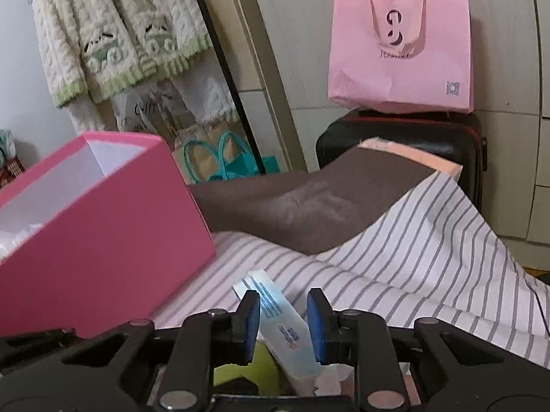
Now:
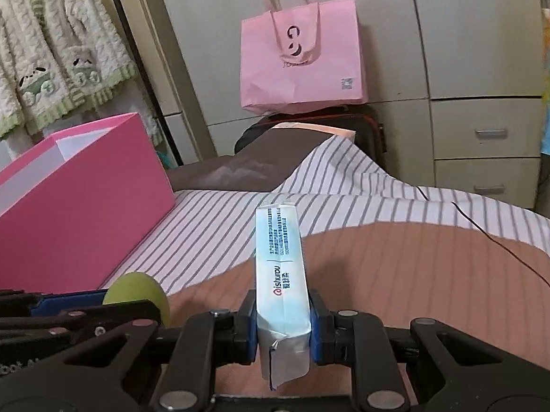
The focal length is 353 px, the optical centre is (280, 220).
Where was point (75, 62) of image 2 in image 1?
[147, 28]
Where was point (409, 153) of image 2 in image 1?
[509, 173]
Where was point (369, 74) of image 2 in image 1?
[477, 78]
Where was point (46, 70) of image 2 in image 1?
[114, 37]
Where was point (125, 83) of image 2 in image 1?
[203, 54]
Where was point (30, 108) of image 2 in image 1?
[95, 76]
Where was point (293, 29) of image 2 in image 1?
[394, 14]
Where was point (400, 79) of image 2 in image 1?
[511, 88]
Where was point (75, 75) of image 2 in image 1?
[147, 43]
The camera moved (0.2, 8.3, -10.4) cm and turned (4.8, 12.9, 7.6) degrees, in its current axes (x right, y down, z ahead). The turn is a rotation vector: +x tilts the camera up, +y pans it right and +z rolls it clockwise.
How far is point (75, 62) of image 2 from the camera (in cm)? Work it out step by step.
Same point in image 1: (147, 28)
Lens distortion: too large to triangulate
Depth ~ 96.8 cm
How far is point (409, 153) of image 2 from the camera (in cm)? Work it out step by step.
Same point in image 1: (509, 173)
Lens distortion: too large to triangulate
Depth ~ 98.7 cm
